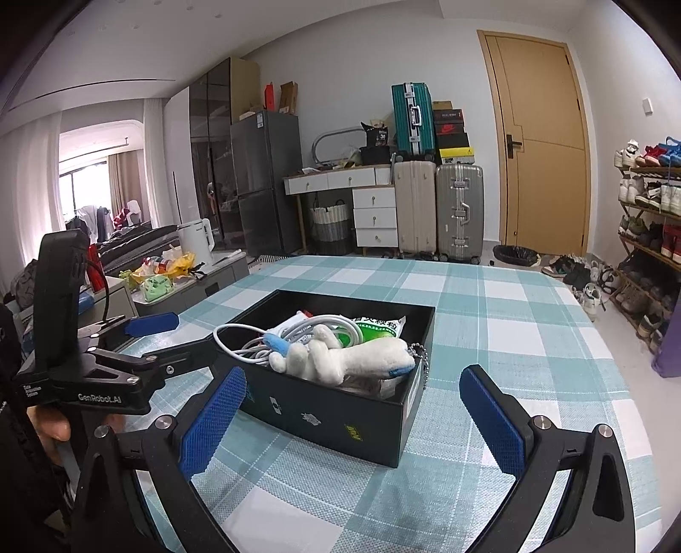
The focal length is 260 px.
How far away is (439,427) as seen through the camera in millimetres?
185

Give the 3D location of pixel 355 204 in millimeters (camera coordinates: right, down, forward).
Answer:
(14, -702, 1954)

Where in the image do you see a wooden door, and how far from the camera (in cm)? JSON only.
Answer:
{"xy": [543, 144], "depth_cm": 149.0}

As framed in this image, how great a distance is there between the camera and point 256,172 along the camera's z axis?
6.898ft

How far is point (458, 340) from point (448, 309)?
0.266 feet

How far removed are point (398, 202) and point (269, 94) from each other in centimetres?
176.6

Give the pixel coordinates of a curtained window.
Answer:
[85, 191]

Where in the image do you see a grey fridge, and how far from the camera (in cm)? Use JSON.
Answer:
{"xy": [264, 182], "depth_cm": 211.8}

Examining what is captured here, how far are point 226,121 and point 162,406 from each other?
9.339ft

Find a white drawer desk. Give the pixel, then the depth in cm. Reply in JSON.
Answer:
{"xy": [362, 199], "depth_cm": 191.7}

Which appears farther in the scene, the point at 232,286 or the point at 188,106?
the point at 188,106

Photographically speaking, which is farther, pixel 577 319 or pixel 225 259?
pixel 225 259

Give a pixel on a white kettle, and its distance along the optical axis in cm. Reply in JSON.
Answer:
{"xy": [197, 240], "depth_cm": 101.8}

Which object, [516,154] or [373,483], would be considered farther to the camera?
[516,154]

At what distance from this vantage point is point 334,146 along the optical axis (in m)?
2.128

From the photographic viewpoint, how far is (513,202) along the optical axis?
1.846m

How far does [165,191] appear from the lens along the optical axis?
2.692 metres

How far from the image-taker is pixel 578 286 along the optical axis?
1161mm

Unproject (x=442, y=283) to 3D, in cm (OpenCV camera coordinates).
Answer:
(15.9, -1.9, 44.8)

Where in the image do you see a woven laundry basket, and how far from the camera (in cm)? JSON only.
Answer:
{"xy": [330, 225], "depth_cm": 209.2}

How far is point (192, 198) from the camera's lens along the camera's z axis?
8.395 feet

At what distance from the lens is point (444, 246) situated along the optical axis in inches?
70.94

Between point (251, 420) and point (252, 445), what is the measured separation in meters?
0.029
